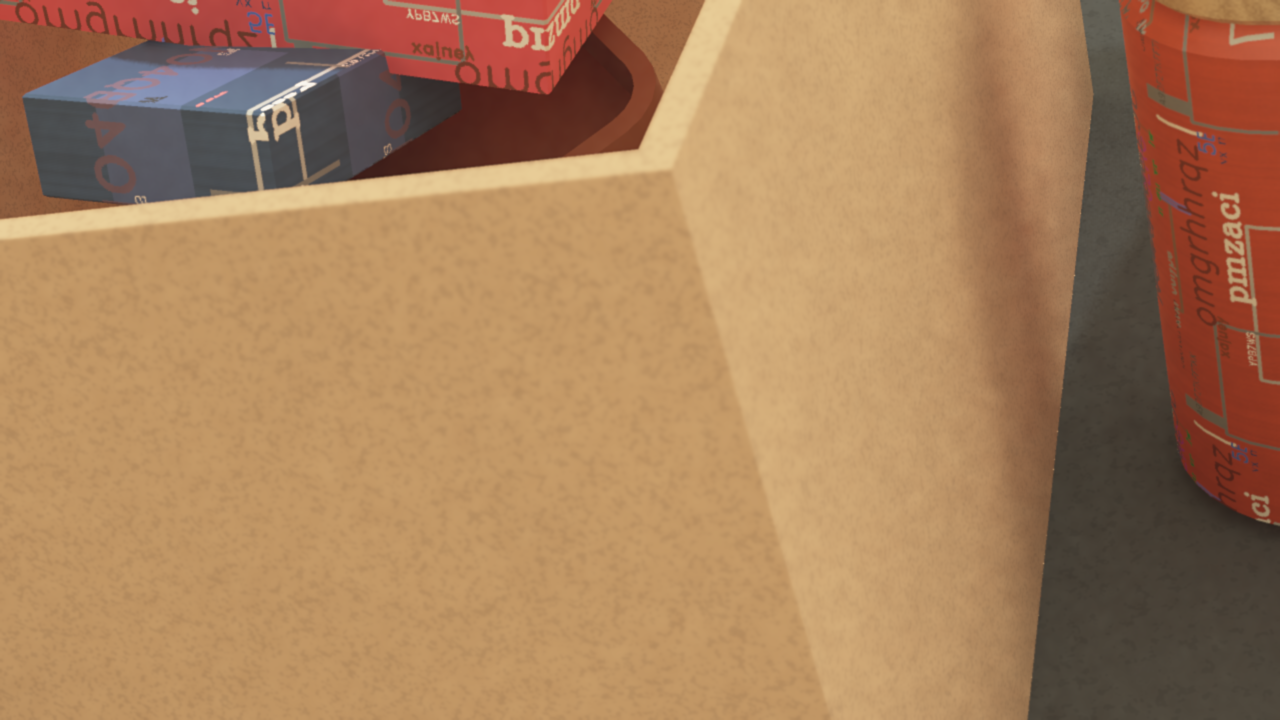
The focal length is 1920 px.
- Tell me the distance from the camera to the box located at [224, 121].
- Close to 458 mm.
- Tell me the distance from the camera to the point at [1028, 617].
- Close to 443 mm.
- Tell me the distance from the camera to the point at [905, 210].
- Close to 343 mm.
- Tell me the distance from the camera to the point at [145, 657].
- Close to 300 mm.
- Tell me the distance from the camera to the point at [1091, 8].
- Close to 696 mm.
